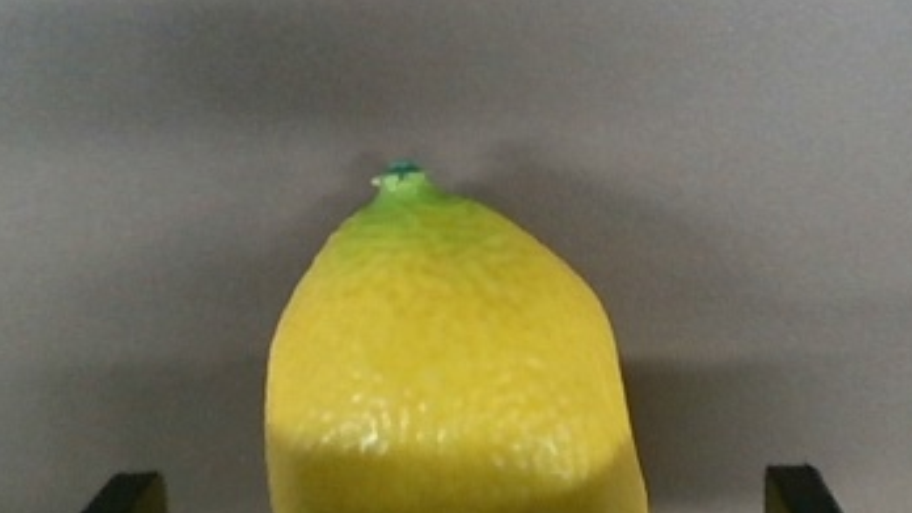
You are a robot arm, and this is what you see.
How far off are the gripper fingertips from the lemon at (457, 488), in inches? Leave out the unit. 1.0
